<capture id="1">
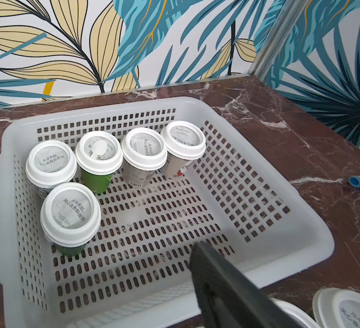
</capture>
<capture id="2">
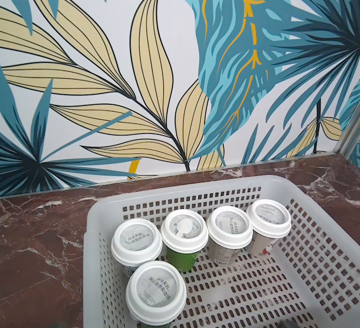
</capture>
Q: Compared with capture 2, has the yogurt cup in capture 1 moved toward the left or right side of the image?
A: left
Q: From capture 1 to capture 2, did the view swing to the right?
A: no
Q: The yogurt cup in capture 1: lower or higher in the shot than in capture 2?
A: higher
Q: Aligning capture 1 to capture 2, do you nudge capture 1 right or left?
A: right
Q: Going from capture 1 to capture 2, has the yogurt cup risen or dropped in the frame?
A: dropped
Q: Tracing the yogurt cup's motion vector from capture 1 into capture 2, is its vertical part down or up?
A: down
